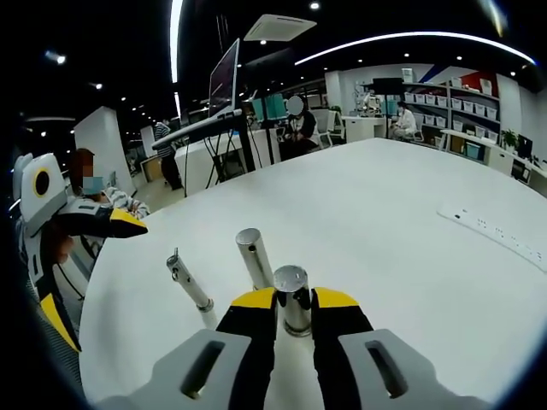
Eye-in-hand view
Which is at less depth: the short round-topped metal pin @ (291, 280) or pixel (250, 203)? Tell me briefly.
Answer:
It looks like the short round-topped metal pin @ (291, 280) is nearer.
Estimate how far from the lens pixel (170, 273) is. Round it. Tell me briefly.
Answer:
It's roughly 19 centimetres from the lens.
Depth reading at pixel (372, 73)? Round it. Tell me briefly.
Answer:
That's 386 centimetres.
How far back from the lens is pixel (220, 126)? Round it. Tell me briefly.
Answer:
The depth is 46 centimetres.
